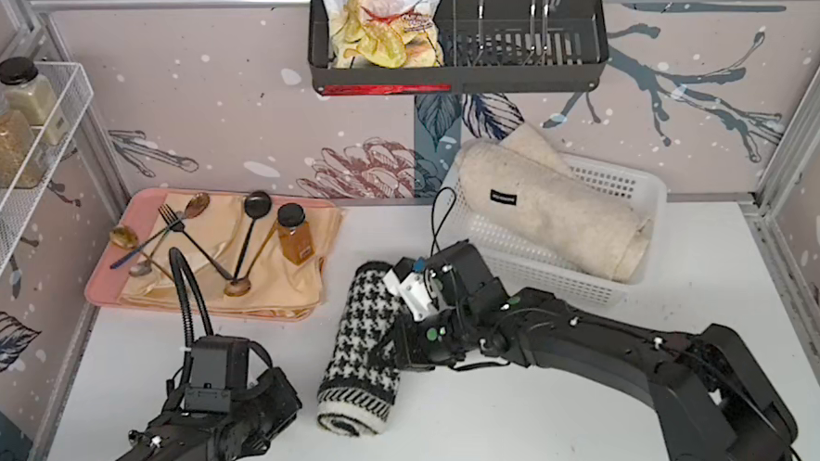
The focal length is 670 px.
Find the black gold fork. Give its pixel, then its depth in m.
(169, 217), 1.202 m
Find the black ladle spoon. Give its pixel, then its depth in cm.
(258, 205), 121.6 cm
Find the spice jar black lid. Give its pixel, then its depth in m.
(26, 93), 0.821 m
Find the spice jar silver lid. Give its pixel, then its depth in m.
(5, 141), 0.763 m
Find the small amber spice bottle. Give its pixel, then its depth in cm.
(296, 245), 109.9 cm
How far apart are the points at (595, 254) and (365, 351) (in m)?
0.40
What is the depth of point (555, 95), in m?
1.15
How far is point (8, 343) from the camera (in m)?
0.94
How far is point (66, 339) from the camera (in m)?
1.10
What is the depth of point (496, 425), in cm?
95.1
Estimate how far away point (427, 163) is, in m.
1.23
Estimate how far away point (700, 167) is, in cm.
122.7
